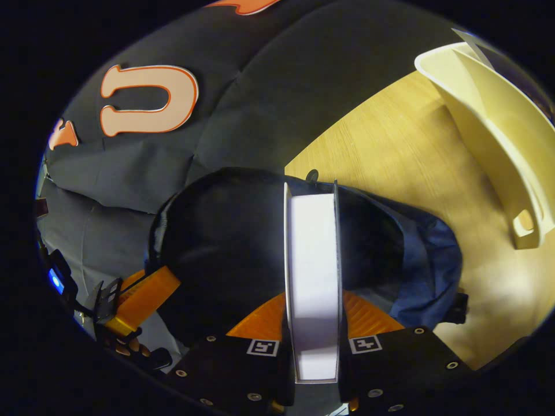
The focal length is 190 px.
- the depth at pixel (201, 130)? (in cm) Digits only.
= 42.7
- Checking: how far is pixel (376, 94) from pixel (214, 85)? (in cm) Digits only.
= 41.9
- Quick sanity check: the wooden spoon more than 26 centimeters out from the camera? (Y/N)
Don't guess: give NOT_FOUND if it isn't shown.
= NOT_FOUND
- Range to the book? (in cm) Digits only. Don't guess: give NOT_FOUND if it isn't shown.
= 11.9
